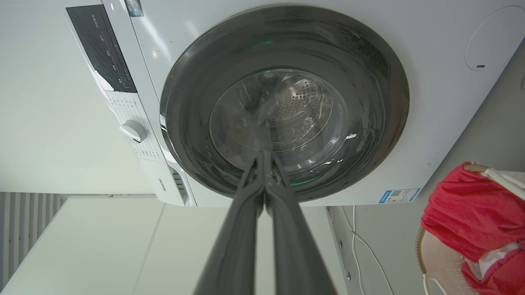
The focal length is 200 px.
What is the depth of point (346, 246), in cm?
125.2
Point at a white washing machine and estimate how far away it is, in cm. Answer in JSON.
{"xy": [350, 80], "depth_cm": 34.0}
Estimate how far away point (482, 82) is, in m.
0.401
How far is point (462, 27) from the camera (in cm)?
33.6
